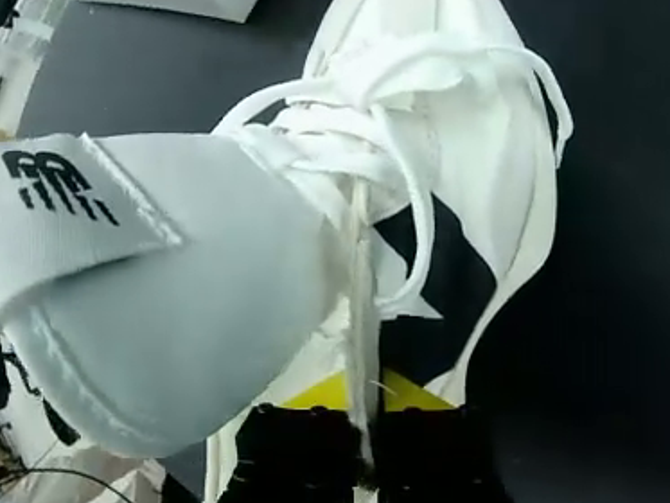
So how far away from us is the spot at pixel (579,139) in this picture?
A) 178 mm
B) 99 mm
A) 178 mm
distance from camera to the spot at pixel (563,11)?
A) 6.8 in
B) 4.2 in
A) 6.8 in
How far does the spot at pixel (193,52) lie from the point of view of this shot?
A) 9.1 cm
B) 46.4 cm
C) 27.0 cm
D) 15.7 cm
C) 27.0 cm
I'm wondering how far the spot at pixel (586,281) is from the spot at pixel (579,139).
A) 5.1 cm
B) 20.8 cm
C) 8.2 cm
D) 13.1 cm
C) 8.2 cm
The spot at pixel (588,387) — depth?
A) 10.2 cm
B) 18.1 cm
B) 18.1 cm
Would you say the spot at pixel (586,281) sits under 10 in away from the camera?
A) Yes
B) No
A) Yes
